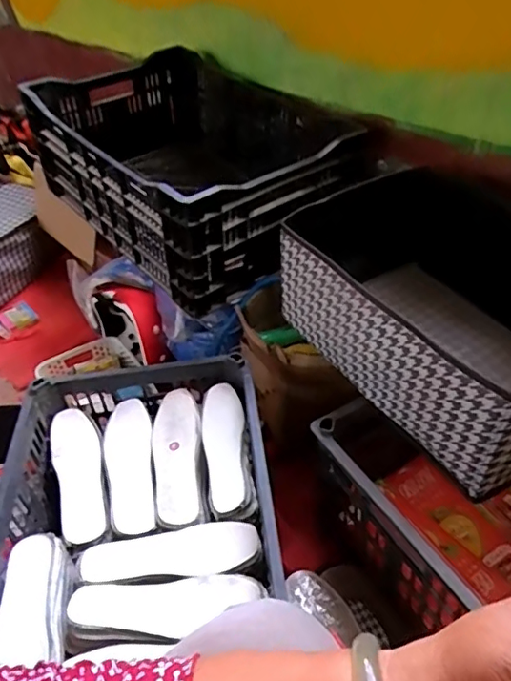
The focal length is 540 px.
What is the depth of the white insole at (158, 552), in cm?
67.2
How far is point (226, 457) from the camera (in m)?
0.770
